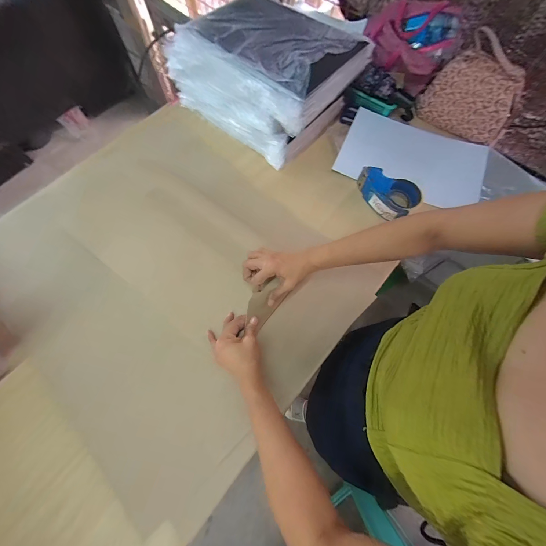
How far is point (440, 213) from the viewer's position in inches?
15.09

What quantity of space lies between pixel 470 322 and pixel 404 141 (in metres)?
0.797

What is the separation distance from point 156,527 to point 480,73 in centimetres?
123.6

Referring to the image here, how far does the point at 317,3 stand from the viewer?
941 mm

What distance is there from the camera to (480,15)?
0.718 meters

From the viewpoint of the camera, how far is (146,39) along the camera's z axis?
1835 mm

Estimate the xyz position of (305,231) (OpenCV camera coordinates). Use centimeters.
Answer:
(8.5, -10.7, 67.6)

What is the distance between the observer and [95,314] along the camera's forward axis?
540 mm

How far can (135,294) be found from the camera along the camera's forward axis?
21.40 inches

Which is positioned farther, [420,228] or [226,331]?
[226,331]

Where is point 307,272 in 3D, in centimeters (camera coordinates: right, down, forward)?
(6.3, -0.1, 47.9)

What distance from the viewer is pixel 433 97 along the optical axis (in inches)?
30.47

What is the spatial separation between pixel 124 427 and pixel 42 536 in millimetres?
209

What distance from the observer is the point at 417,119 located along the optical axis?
0.814 m

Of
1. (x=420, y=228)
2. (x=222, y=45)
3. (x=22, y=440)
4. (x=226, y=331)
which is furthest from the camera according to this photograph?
(x=222, y=45)

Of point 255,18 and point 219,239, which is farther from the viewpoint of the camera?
point 255,18

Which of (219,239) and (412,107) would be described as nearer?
(219,239)

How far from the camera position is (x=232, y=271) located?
54.4 cm

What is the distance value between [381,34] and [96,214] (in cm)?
90.4

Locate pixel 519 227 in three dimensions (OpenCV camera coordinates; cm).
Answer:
(28.0, -5.2, 29.7)

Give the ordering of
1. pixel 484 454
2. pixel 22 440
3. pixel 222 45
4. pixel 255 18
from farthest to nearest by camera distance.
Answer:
pixel 255 18 > pixel 222 45 > pixel 22 440 > pixel 484 454

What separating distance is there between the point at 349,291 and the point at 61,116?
2699mm

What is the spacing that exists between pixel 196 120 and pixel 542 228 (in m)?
0.870
